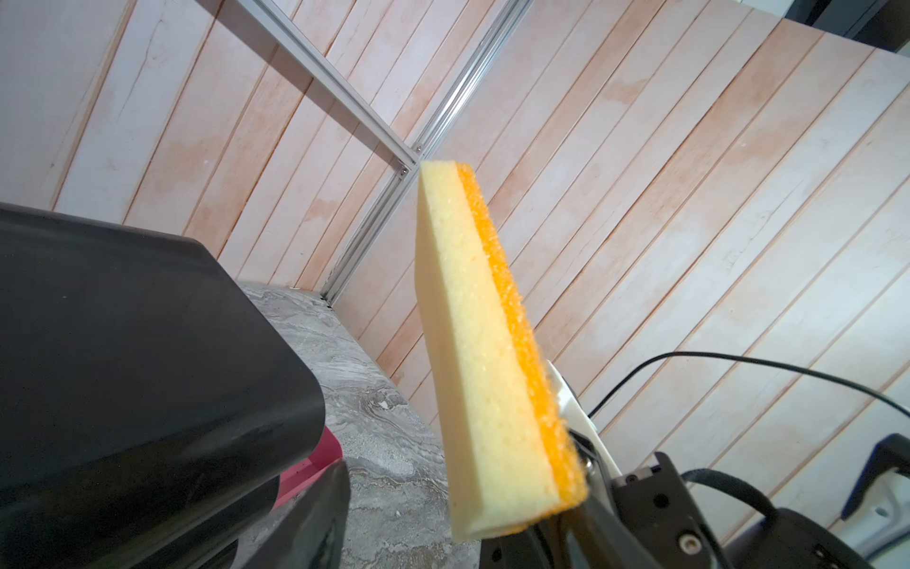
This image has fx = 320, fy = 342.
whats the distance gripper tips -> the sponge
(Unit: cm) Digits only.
5.3
